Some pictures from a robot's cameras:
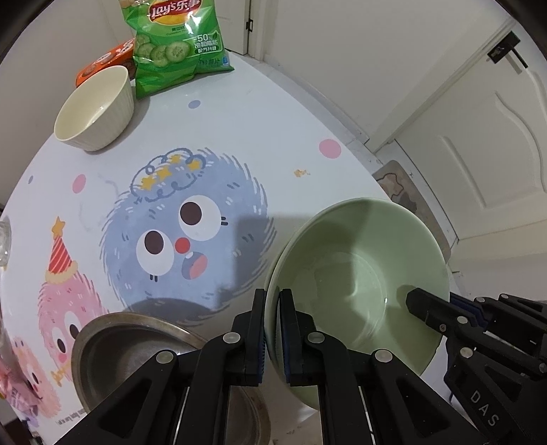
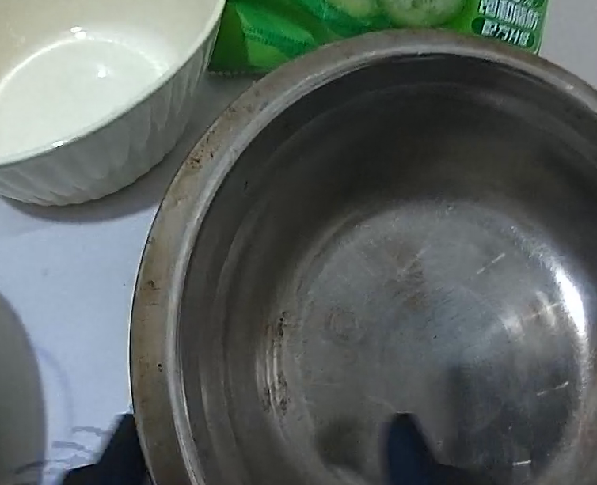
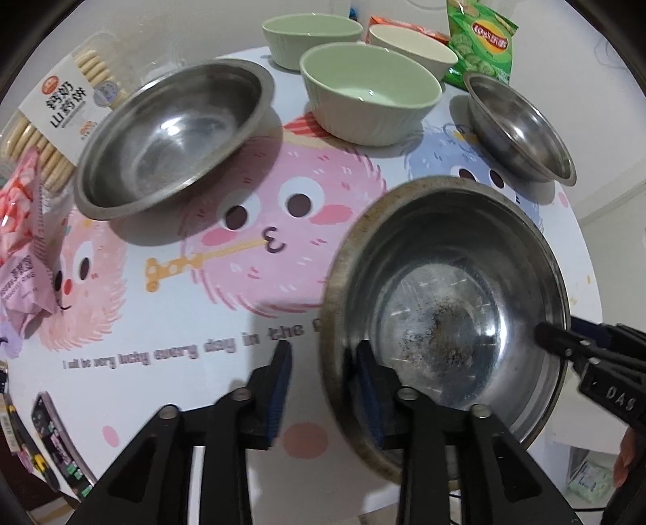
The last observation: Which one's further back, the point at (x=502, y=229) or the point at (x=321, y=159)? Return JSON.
{"value": "point at (x=321, y=159)"}

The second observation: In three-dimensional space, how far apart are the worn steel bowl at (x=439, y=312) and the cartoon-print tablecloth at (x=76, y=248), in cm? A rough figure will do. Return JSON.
{"value_cm": 12}

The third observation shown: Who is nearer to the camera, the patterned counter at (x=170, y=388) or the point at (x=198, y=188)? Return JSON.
{"value": "patterned counter at (x=170, y=388)"}

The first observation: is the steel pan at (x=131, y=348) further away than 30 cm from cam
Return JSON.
{"value": false}

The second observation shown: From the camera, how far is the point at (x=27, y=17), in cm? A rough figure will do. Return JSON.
{"value_cm": 16}

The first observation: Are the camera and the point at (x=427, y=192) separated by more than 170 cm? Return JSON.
{"value": false}

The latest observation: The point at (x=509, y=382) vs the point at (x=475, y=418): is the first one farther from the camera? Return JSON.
{"value": true}

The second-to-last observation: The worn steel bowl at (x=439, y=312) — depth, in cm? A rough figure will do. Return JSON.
{"value_cm": 15}

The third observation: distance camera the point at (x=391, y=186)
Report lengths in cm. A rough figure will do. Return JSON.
{"value_cm": 19}

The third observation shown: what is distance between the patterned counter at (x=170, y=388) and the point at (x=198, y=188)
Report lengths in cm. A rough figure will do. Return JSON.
{"value_cm": 15}

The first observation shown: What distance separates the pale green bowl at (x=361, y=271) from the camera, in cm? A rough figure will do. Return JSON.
{"value_cm": 15}

